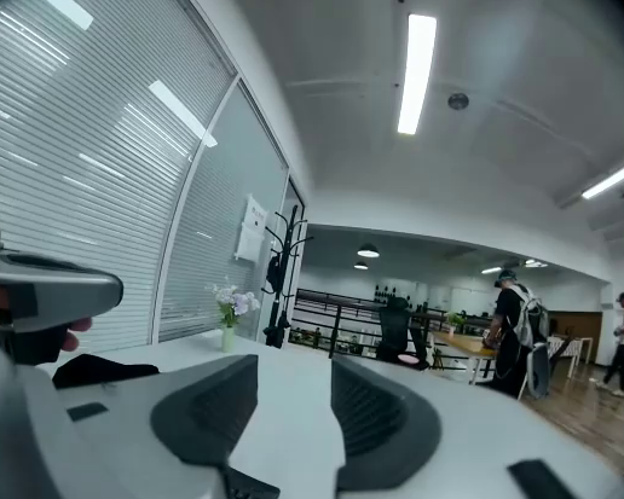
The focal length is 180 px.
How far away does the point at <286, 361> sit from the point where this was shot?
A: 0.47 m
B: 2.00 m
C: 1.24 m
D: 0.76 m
D

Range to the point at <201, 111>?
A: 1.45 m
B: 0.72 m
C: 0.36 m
B

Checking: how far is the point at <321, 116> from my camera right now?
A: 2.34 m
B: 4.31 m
A

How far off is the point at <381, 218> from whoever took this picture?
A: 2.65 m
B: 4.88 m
A

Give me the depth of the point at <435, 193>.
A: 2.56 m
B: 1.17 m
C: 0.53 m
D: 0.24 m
A

